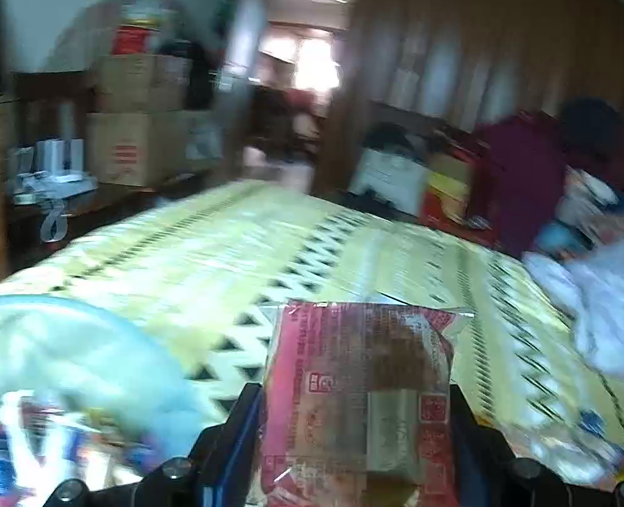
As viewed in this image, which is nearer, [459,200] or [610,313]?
[610,313]

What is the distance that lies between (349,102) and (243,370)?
191.7 centimetres

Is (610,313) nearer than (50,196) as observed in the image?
Yes

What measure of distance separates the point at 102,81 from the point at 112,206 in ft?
2.133

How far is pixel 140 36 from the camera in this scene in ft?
4.880

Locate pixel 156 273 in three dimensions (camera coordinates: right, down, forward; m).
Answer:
(-0.290, 0.030, 0.670)

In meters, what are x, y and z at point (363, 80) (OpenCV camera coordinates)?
(0.272, -1.006, 2.028)

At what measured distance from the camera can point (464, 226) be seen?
1.681m

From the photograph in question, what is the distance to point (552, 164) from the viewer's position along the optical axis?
1.491 metres

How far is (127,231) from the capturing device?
0.800 m

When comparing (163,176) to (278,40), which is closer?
(163,176)

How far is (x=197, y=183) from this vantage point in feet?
6.939

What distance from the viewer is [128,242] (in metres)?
0.750

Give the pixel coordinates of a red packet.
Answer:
(358, 405)

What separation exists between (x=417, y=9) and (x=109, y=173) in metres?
1.820

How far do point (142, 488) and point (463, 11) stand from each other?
2379mm

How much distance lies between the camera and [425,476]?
0.085 metres

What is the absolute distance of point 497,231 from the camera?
161.7cm
